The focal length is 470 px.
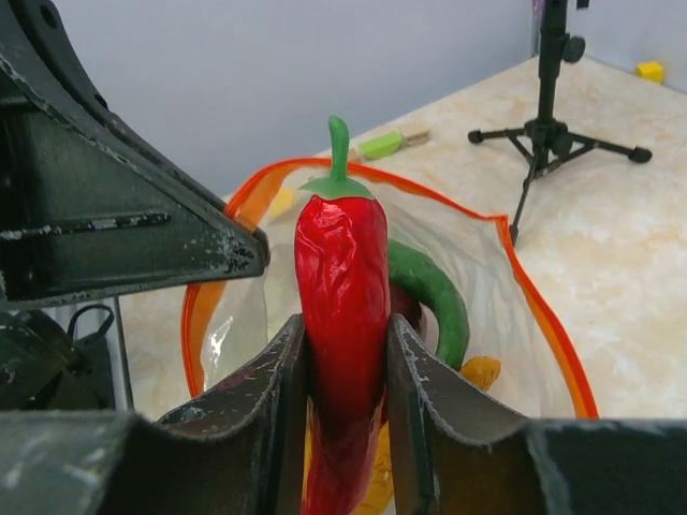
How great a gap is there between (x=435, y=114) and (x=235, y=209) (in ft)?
1.765

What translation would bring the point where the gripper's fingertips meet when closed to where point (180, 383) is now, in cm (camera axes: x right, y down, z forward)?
(-14.6, 9.0, 26.7)

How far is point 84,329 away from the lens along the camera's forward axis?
0.481 meters

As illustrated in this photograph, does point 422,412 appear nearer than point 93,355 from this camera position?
Yes

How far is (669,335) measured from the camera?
0.343m

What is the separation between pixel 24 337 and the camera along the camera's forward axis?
326mm

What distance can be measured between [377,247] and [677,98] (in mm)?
613

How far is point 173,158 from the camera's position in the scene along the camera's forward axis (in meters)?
0.622

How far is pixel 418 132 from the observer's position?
588mm

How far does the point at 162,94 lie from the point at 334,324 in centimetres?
54.5

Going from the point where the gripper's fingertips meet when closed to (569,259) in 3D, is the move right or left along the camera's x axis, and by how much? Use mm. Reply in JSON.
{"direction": "right", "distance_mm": 204}

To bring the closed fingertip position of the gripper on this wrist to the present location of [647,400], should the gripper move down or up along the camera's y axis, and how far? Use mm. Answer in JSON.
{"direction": "down", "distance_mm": 79}

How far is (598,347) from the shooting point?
351mm

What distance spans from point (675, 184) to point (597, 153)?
0.087m

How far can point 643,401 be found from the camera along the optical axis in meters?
0.314

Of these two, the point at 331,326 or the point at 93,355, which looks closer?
the point at 331,326

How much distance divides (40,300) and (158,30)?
481 mm

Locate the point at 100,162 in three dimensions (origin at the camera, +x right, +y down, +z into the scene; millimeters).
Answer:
(-76, -30, 147)

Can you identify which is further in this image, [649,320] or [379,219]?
[649,320]

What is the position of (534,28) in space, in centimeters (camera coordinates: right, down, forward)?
(30.7, -36.9, 73.2)

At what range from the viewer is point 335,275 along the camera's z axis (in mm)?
119

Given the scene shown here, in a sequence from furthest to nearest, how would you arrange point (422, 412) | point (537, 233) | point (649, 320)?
point (537, 233) → point (649, 320) → point (422, 412)

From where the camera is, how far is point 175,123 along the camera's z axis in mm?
597

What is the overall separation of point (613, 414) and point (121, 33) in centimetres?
59.6

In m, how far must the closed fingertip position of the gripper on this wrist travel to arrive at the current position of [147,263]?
0.071

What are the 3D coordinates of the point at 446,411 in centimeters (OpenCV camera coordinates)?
(1.7, 2.5, 7.4)

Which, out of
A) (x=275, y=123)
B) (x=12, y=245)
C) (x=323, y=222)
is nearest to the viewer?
(x=323, y=222)
